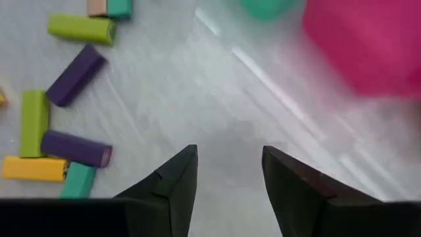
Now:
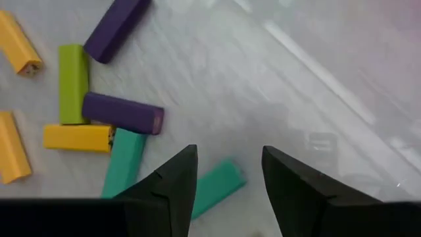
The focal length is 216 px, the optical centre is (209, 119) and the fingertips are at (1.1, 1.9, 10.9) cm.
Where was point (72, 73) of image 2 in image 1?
[34, 115]
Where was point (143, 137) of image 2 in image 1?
[93, 169]
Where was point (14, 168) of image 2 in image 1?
out of view
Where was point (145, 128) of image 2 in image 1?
[95, 162]
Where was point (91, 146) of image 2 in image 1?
[46, 176]
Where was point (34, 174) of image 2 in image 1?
out of view
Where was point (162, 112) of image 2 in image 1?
[111, 149]
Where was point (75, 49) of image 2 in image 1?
[38, 94]
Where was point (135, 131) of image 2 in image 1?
[86, 164]
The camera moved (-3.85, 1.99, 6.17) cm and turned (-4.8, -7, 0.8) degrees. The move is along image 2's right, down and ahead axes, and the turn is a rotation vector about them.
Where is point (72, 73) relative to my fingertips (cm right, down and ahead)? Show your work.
In image 1: (34, 115)
Lens distortion: small
Without the rotation = (34, 115) rotated by (4.8, 7, -0.8) degrees = (73, 100)
Parallax in y = 100 - 73 = 27 px
Pixels from centre = 100 - 119 = -19 px
Depth = (focal length * move down - pixels from centre * move ahead) / parallax = (216 * 1.99 - (-19) * 6.17) / 27 = (429.84 - (-117.23)) / 27 = 547.07 / 27 = 20.3 cm
Right of the camera = (x - centre x) * depth / focal length = (72 - 209) * 20.3 / 216 = -12.9 cm
Down from the camera = (y - centre y) * depth / focal length = (73 - 119) * 20.3 / 216 = -4.3 cm
From the fingertips = (right, down, depth) - fingertips = (-12.9, -4.3, 20.3) - (1.1, 1.9, 10.9) = (-14.0, -6.2, 9.4) cm
Is that point where the fingertips would close? no
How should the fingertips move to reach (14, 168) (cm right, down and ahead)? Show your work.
In image 1: out of view, so can't triangulate
Depth by eye ~ 22.0 cm
Right of the camera ~ -20.1 cm
Down from the camera ~ 5.0 cm
From the fingertips = (right, down, depth) - fingertips = (-20.1, 5.0, 22.0) - (1.1, 1.9, 10.9) = (-21.2, 3.1, 11.1) cm
Is that point where the fingertips would close? no
